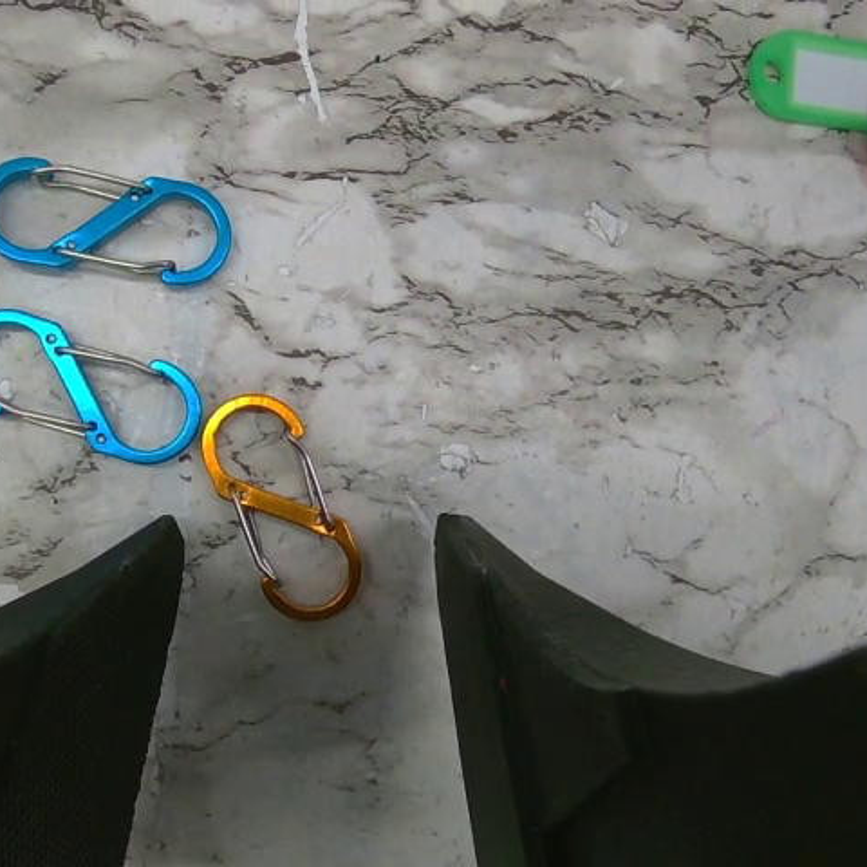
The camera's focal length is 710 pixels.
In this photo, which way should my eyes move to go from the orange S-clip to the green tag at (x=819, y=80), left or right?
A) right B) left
A) right
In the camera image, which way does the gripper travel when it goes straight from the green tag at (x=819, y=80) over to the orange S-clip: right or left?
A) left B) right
A) left
